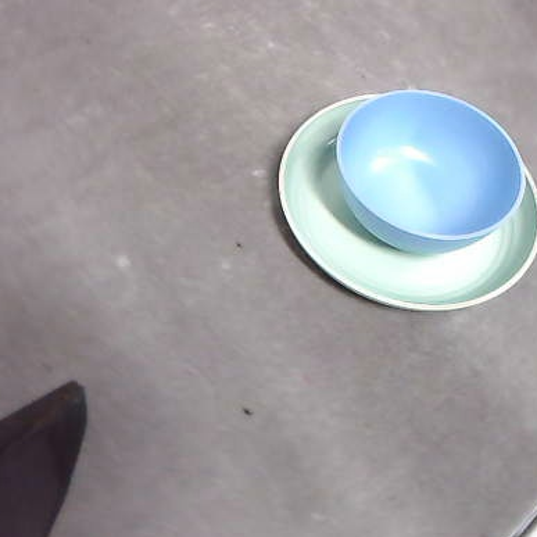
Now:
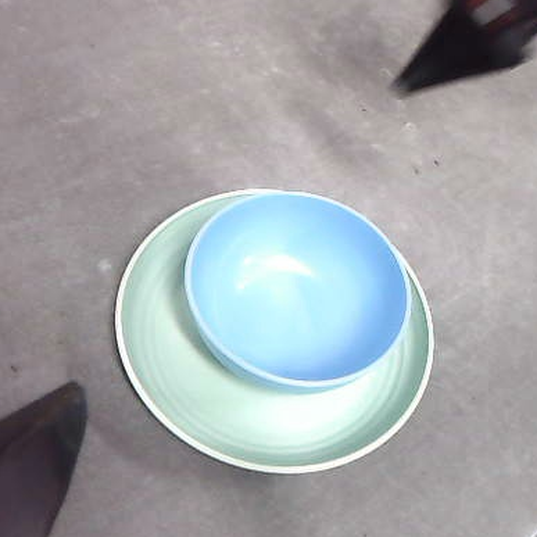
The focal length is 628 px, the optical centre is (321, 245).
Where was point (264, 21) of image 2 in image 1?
out of view
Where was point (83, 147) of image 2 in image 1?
[90, 147]
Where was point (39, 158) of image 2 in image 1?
[49, 163]
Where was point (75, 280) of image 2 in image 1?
[96, 280]
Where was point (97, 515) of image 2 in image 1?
[140, 499]
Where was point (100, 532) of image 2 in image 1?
[144, 514]
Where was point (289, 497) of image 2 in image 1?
[316, 468]
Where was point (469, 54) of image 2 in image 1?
moved
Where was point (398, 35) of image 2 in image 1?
out of view
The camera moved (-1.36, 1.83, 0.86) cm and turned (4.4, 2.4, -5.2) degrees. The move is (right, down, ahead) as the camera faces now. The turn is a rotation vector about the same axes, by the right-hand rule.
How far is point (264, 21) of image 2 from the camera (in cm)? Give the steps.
Same point in image 1: out of view, so can't triangulate
Depth ≈ 61.2 cm
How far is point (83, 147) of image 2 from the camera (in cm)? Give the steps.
Same point in image 1: (90, 147)
Lens distortion: small
Without the rotation = (90, 147) rotated by (-4.4, -2.4, 5.2) degrees = (70, 173)
Shift in y = 173 - 147 = 26 px
Pixels from centre = 173 - 245 = -72 px
Depth = (focal length × move down - pixels from centre × move ahead) / shift = (628 × 1.83 - (-72) × 0.86) / 26 = (1149.24 - (-61.92)) / 26 = 1211.16 / 26 = 46.6 cm
